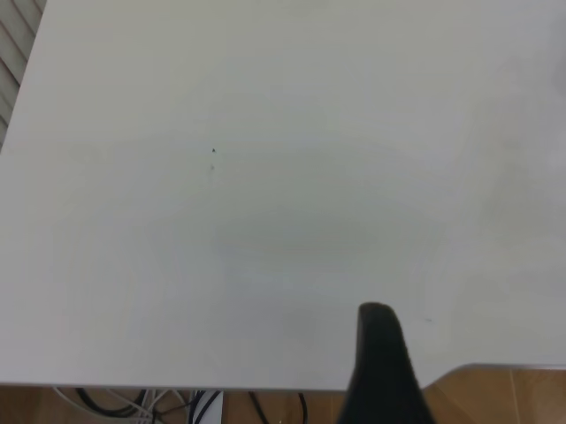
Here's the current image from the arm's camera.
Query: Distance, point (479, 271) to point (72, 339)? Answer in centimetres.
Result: Around 36.5 centimetres.
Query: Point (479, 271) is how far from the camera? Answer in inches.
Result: Estimated at 19.4 inches.
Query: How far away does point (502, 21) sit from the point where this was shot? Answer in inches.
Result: Depth: 24.4 inches.
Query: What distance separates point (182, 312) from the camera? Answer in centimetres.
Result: It's roughly 48.3 centimetres from the lens.
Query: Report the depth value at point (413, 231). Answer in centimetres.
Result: Depth: 51.0 centimetres.
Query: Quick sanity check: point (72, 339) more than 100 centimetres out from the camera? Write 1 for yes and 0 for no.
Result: 0
